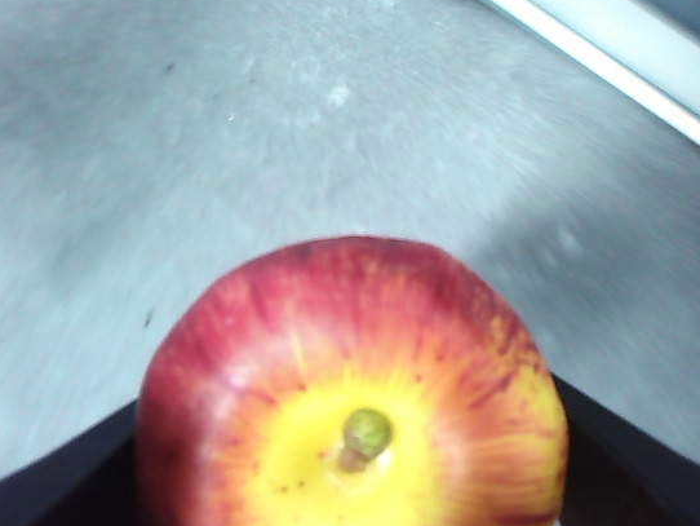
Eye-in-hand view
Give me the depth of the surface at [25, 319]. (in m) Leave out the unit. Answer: 0.271
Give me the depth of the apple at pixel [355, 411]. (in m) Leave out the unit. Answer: 0.076
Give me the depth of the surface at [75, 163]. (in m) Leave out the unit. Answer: 0.277
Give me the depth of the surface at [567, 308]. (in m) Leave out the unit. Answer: 0.241
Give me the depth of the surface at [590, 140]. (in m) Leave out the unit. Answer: 0.247
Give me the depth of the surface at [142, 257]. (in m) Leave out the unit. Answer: 0.267
